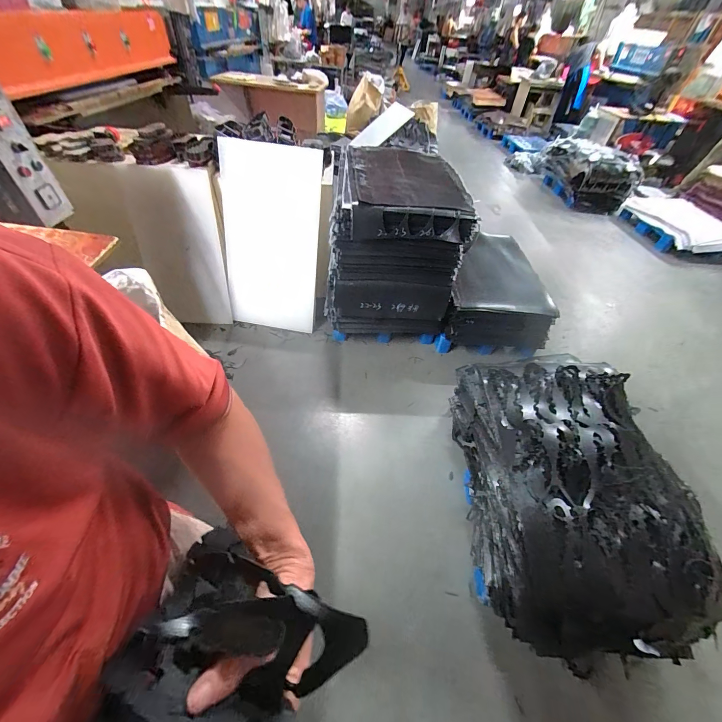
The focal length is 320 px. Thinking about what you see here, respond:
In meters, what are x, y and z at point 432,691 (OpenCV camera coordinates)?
(0.206, 0.953, 0.915)

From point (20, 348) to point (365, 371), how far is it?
5.110ft

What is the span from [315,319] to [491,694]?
172.2cm

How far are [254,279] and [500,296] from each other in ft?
4.531

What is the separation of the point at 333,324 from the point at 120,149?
1.296 metres

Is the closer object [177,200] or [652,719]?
[652,719]

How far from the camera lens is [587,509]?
90.3 centimetres

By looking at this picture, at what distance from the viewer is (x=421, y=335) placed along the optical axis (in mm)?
1821

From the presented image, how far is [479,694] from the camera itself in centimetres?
90.0

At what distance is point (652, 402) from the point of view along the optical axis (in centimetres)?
174.9

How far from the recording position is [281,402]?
5.085 ft

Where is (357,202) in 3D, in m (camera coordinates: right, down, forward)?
(-0.015, -0.654, 1.309)

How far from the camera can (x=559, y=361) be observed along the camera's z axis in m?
1.371

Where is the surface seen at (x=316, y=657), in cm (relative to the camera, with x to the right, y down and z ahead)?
(-3.3, 22.4, 23.9)

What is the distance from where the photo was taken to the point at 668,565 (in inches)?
33.07

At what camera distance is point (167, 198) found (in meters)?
1.583

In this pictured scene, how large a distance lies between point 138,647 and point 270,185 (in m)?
1.800

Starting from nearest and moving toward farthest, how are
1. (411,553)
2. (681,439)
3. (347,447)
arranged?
1. (411,553)
2. (347,447)
3. (681,439)

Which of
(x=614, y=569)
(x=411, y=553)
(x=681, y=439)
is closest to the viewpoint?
(x=614, y=569)

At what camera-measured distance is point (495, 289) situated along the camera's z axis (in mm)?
1750

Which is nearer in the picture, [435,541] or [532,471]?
[532,471]

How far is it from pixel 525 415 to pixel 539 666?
0.730m
